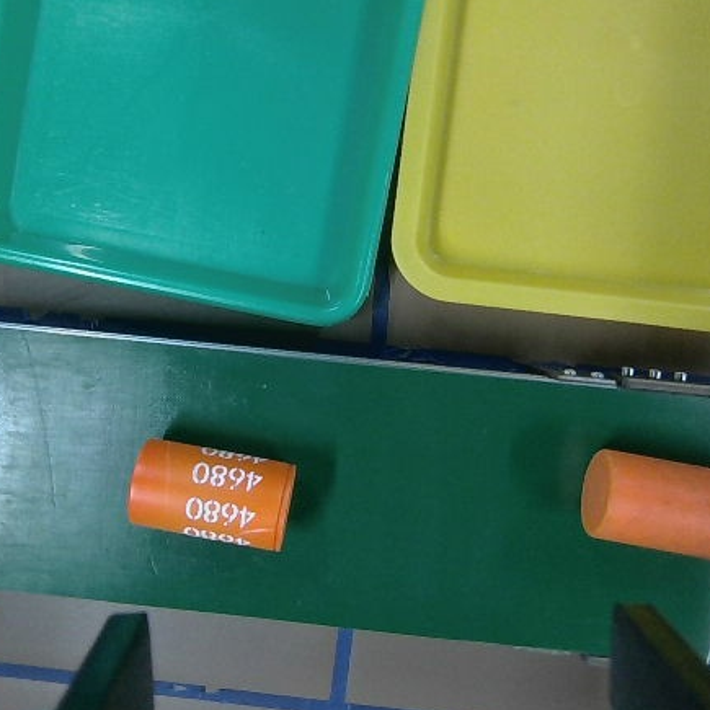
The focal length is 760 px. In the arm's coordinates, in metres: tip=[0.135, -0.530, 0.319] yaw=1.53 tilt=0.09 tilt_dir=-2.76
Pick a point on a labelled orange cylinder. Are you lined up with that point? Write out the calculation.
Labelled orange cylinder: pixel (640, 500)
Spot straight below the gripper: (361, 444)
Gap right in the picture ≈ 0.142 m
Gap up in the picture ≈ -0.027 m
Picture right, in the arm's axes = (cos(yaw), sin(yaw)) = (cos(1.53), sin(1.53)) = (0.041, 0.999)
Picture up, in the arm's axes = (-sin(yaw), cos(yaw)) = (-0.999, 0.041)
Move = gap right · picture right + gap up · picture up = 0.142 · (0.041, 0.999) + (-0.027) · (-0.999, 0.041) = (0.033, 0.141) m
Target = tip + move = (0.135, -0.530) + (0.033, 0.141) = (0.168, -0.389) m
Distance to move = √(0.033² + 0.141²) = 0.145 m
Lined up (within 0.02 m)? 0.145 ≥ 0.02, so no
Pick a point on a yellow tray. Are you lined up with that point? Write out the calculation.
Yellow tray: pixel (622, 128)
Spot straight below the gripper: (361, 444)
Gap right in the picture ≈ 0.161 m
Gap up in the picture ≈ 0.180 m
Picture right, in the arm's axes = (cos(yaw), sin(yaw)) = (cos(1.53), sin(1.53)) = (0.041, 0.999)
Picture up, in the arm's axes = (-sin(yaw), cos(yaw)) = (-0.999, 0.041)
Move = gap right · picture right + gap up · picture up = 0.161 · (0.041, 0.999) + 0.180 · (-0.999, 0.041) = (-0.173, 0.168) m
Target = tip + move = (0.135, -0.530) + (-0.173, 0.168) = (-0.038, -0.362) m
Distance to move = √((-0.173)² + 0.168²) = 0.241 m
Lined up (within 0.02 m)? 0.241 ≥ 0.02, so no
